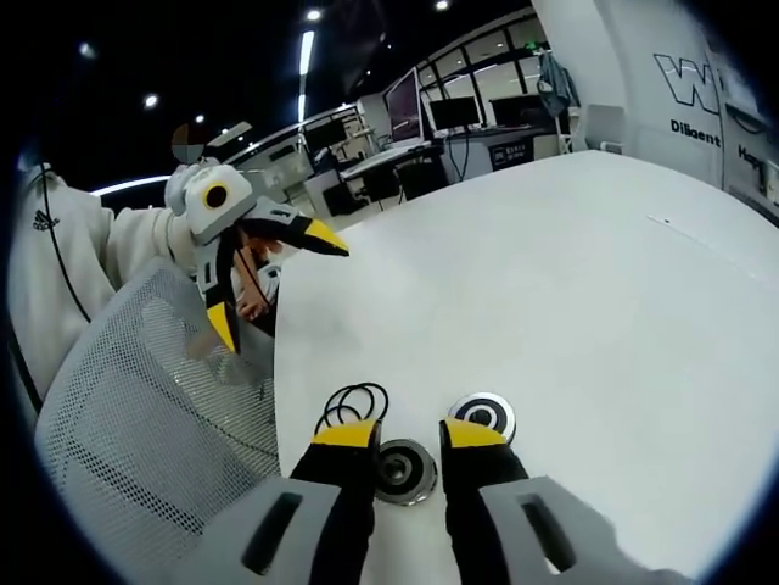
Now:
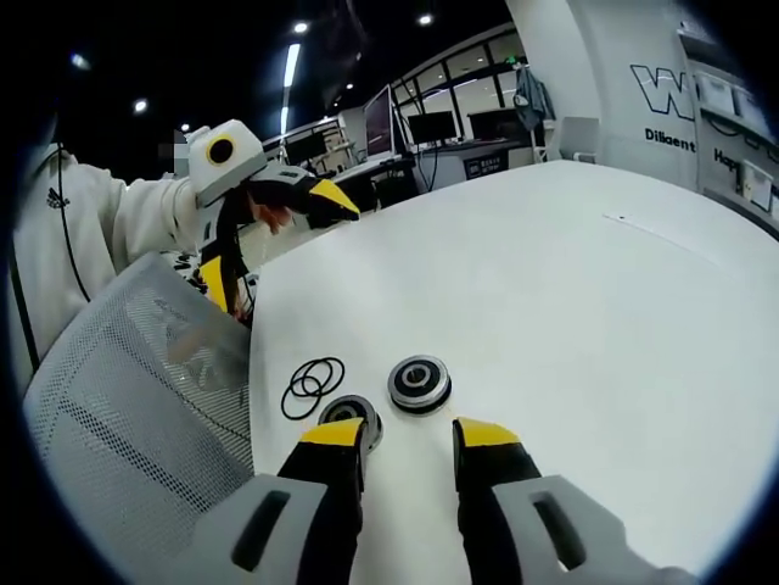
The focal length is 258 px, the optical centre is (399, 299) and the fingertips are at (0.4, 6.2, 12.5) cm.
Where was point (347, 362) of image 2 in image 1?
[389, 389]
